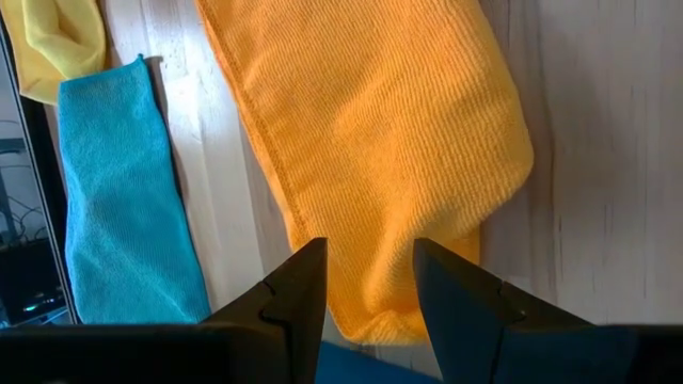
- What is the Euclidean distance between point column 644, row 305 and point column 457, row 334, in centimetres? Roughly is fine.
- 11 centimetres
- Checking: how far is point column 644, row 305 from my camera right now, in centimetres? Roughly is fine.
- 13 centimetres
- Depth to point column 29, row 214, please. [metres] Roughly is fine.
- 2.49 metres
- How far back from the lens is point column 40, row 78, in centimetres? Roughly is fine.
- 33 centimetres
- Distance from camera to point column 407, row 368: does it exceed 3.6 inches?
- yes
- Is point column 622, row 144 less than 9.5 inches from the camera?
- yes
